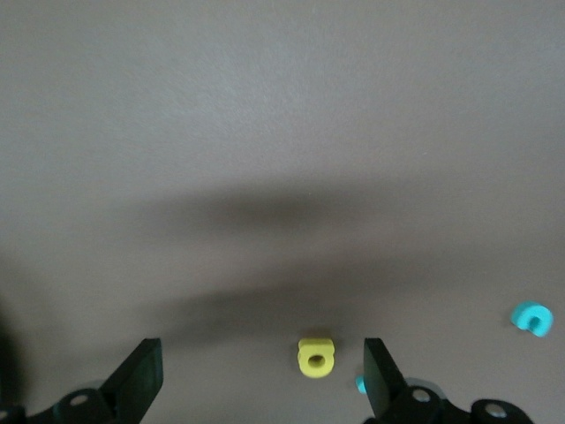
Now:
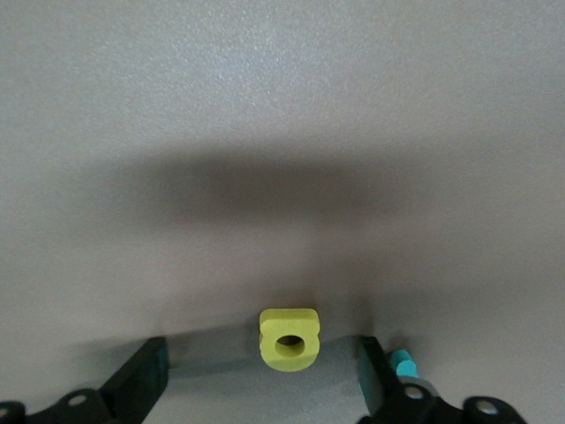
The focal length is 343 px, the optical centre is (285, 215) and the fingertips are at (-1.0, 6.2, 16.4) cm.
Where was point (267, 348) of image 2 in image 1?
[303, 363]
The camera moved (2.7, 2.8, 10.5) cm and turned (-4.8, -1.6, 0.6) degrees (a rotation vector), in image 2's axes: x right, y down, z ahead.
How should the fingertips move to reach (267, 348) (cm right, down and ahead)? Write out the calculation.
In image 1: (303, 363)
Lens distortion: small
With the camera's turn undone = (303, 363) rotated by (4.8, 1.6, -0.6) degrees = (313, 330)
Parallax in x = 313 - 267 = 46 px
Pixels from centre = 313 - 285 = 28 px
Depth = (focal length * move right - pixels from centre * move ahead) / parallax = (343 * 2.7 - 28 * 10.5) / 46 = (926.1 - 294) / 46 = 632.1 / 46 = 13.7 cm
Right of the camera = (x - centre x) * depth / focal length = (267 - 285) * 13.7 / 343 = -0.7 cm
Down from the camera = (y - centre y) * depth / focal length = (348 - 215) * 13.7 / 343 = 5.3 cm
Offset = (right, down, depth) - fingertips = (-0.7, 5.3, 13.7) - (-1.0, 6.2, 16.4) = (0.3, -0.9, -2.7) cm
If I closed now, would that point be between the fingertips? maybe
